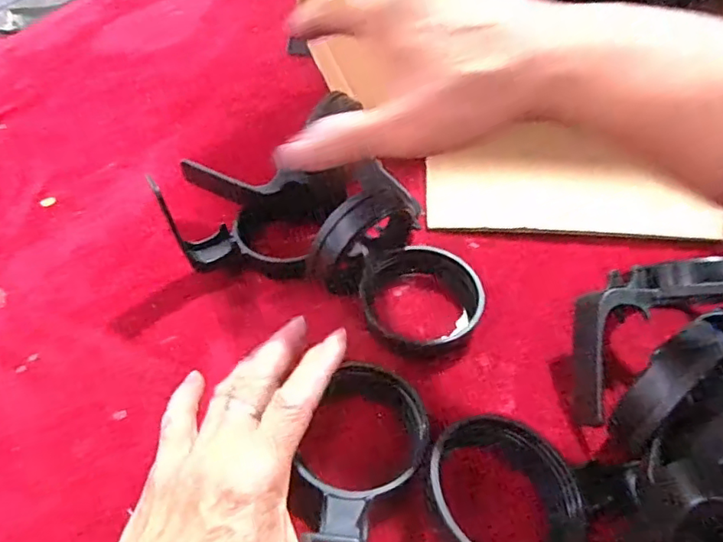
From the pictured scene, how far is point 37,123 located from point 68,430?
310mm

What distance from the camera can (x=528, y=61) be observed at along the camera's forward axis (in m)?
0.197

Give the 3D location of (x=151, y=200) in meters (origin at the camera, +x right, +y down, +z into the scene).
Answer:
(-0.155, -0.051, 0.406)

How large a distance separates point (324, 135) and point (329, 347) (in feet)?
0.304

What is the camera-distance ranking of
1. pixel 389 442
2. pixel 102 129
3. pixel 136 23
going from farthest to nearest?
pixel 136 23 > pixel 102 129 > pixel 389 442

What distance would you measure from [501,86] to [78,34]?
21.50 inches

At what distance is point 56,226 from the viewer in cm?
39.0

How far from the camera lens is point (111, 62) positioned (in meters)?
0.549

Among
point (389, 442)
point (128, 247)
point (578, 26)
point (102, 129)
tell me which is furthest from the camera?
point (102, 129)

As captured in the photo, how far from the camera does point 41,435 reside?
0.279 m

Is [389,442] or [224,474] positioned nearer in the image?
[224,474]

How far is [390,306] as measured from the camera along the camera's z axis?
1.121 feet

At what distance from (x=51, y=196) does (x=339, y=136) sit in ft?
0.942

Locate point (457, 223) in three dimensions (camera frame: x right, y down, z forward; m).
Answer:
(0.067, -0.032, 0.391)

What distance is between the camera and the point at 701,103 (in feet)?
0.555

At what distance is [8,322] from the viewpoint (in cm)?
33.0

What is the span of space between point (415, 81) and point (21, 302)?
11.09 inches

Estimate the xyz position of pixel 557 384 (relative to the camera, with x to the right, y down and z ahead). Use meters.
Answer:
(0.107, 0.063, 0.299)

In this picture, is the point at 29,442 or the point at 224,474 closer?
the point at 224,474

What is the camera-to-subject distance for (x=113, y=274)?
0.356 m

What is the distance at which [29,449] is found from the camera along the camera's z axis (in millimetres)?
273

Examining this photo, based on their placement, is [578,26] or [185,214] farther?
[185,214]
